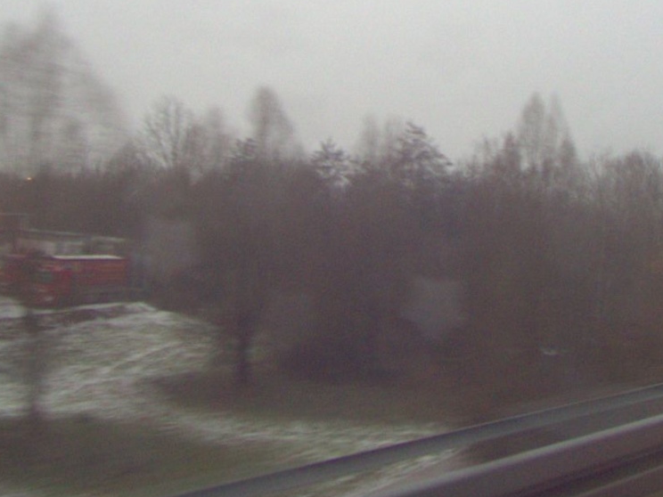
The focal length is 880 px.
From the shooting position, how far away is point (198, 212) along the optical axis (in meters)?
46.8

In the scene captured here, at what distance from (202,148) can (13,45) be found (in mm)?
16855

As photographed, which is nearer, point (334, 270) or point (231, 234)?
point (231, 234)

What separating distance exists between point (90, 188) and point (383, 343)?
79.8 feet

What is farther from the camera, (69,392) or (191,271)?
(191,271)

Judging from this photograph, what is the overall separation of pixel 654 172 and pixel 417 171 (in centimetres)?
1541

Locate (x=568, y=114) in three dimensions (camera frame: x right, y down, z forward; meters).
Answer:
(13.29, -7.24, 49.56)

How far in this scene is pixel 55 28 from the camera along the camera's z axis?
34129 mm

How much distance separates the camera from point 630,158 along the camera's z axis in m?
55.0

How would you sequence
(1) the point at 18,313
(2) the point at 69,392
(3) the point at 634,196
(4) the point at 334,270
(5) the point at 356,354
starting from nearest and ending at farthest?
(1) the point at 18,313 < (2) the point at 69,392 < (5) the point at 356,354 < (4) the point at 334,270 < (3) the point at 634,196

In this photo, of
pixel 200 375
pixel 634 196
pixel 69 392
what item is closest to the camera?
pixel 69 392

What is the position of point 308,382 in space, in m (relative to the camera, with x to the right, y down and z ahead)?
(-1.27, 7.17, 49.48)

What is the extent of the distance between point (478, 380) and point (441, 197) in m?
41.5

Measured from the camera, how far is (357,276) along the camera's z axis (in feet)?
166

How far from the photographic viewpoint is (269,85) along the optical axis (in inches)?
1837

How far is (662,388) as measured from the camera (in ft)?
60.6

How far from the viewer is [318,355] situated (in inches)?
2081

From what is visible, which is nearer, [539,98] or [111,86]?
[111,86]

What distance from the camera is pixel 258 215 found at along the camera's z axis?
43577mm

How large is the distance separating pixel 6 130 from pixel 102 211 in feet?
16.8

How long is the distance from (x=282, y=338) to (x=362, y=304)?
643 cm

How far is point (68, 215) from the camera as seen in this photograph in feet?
122

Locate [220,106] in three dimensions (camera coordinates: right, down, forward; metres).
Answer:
(-5.98, -7.40, 47.47)
